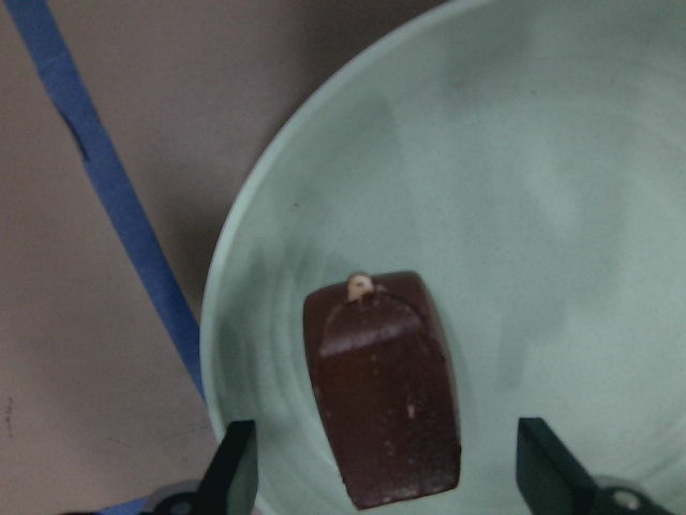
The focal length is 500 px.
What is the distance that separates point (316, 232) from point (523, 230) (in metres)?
0.062

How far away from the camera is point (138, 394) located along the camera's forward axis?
167 mm

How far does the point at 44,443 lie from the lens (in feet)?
0.565

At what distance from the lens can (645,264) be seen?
0.511 feet

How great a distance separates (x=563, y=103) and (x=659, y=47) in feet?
0.083

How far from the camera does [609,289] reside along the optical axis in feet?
0.519

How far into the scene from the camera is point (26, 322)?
0.155 m

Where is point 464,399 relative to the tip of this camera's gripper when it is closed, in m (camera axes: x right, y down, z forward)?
(0.028, -0.009, 0.010)

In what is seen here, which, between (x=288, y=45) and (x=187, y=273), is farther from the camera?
(x=187, y=273)

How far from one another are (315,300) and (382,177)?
4.1cm

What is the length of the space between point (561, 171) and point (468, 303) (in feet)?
0.158

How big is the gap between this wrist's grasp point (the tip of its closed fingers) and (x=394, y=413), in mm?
44

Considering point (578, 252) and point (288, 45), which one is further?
point (578, 252)

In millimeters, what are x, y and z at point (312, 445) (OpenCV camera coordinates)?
(-12, 63, 166)

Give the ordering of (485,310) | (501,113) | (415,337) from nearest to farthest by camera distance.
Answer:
(415,337)
(501,113)
(485,310)

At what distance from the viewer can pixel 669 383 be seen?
17.1 cm

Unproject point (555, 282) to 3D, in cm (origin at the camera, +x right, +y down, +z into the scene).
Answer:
(6.6, 0.8, 15.7)

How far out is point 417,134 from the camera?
13.7cm

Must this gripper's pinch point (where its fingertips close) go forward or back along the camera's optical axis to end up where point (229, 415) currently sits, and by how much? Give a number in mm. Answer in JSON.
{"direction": "back", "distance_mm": 18}

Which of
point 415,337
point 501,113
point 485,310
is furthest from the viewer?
point 485,310

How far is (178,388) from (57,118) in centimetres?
9.1

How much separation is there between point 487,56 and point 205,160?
8.0cm

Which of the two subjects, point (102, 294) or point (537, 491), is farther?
point (102, 294)

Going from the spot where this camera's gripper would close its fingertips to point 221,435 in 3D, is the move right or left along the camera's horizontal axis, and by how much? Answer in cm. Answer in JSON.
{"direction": "left", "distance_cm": 4.8}

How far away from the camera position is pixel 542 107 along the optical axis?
0.137 meters

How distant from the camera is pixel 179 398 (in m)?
0.168

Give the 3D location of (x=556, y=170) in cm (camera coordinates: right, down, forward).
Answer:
(6.1, -2.5, 14.4)
